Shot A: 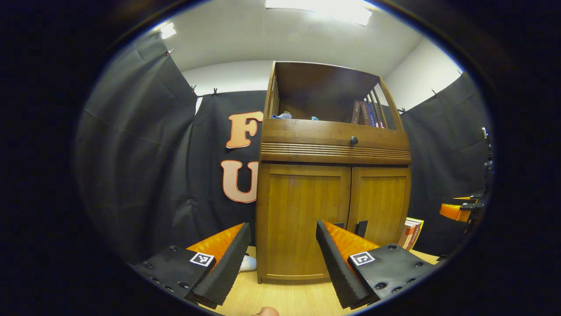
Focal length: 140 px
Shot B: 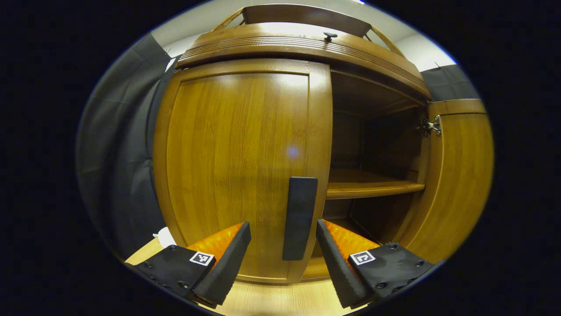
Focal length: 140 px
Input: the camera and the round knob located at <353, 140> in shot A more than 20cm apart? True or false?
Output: True
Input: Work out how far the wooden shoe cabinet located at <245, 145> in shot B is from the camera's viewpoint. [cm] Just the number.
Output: 18.4
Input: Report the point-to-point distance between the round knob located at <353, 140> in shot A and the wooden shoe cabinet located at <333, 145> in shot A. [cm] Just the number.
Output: 6.9
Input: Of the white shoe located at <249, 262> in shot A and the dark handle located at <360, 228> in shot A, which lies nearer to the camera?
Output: dark handle
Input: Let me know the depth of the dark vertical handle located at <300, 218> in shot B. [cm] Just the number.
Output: 18.0
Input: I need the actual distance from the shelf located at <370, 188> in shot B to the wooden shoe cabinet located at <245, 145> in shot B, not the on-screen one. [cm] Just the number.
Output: 21.8
